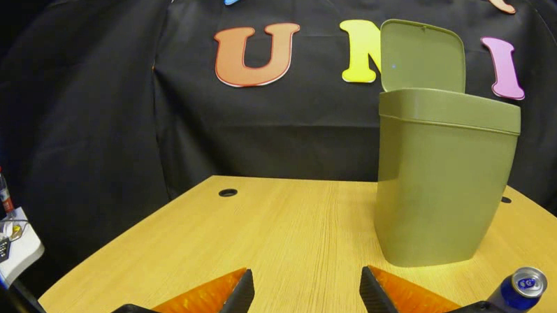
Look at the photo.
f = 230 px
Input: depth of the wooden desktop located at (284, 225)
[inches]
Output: 16.4 inches.
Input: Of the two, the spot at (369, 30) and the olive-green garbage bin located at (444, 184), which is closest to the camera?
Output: The olive-green garbage bin located at (444, 184).
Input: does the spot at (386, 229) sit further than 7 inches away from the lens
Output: Yes.
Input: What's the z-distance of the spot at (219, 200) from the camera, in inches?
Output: 22.0 inches.
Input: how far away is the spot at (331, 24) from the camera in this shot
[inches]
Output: 25.1 inches.
